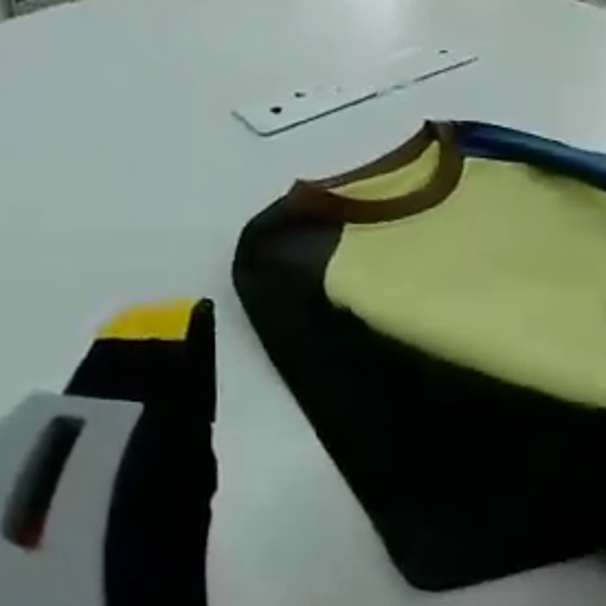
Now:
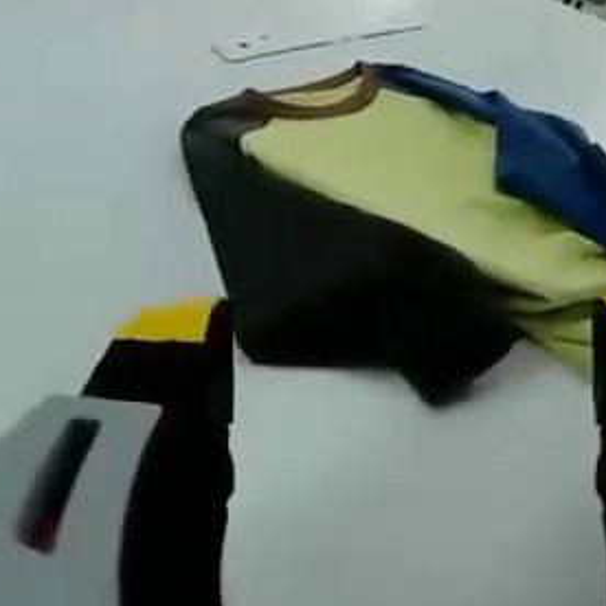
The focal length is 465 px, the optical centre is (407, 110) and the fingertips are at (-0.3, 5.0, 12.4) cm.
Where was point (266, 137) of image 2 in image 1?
[345, 258]
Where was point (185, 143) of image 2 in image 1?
[240, 288]
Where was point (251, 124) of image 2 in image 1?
[319, 236]
